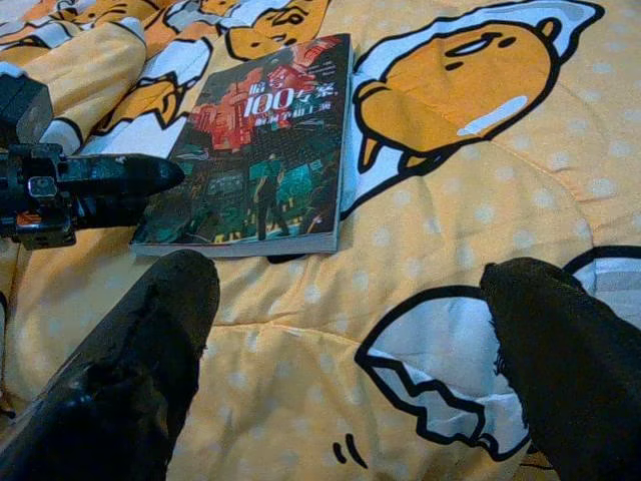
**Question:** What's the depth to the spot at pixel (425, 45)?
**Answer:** 316 mm

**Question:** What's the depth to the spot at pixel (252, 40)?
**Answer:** 422 mm

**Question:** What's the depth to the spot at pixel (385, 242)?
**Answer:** 240 mm

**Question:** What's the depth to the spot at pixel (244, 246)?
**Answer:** 261 mm

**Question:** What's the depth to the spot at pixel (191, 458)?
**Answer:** 272 mm

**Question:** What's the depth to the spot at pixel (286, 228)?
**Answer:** 255 mm

